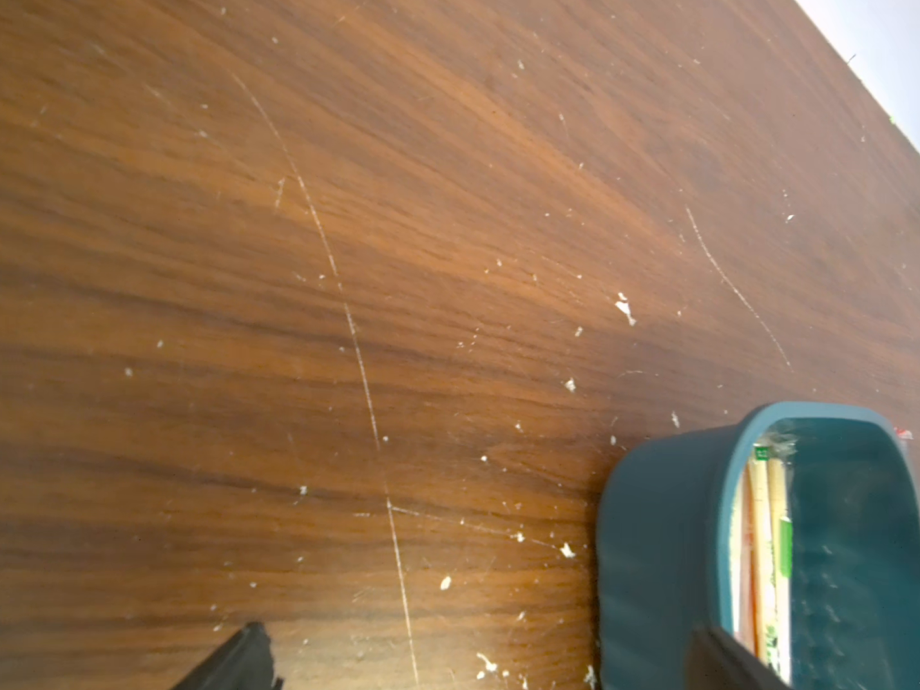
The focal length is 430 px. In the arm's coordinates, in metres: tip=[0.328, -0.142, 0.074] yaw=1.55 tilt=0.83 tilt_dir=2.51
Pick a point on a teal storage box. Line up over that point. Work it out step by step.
Teal storage box: at (864, 631)
Where the gripper would land: (384, 574)
Gap right in the picture: about 0.239 m
Gap up in the picture: about -0.045 m
Picture right, in the arm's axes = (cos(yaw), sin(yaw)) = (cos(1.55), sin(1.55)) = (0.021, 1.000)
Picture up, in the arm's axes = (-sin(yaw), cos(yaw)) = (-1.000, 0.021)
Move = gap right * picture right + gap up * picture up = 0.239 * (0.021, 1.000) + (-0.045) * (-1.000, 0.021) = (0.050, 0.238) m
New position = tip + move = (0.328, -0.142) + (0.050, 0.238) = (0.378, 0.096) m
Length of the move = sqrt(0.050^2 + 0.238^2) = 0.243 m
Lined up already (within 0.02 m)? 0.243 >= 0.02, so no
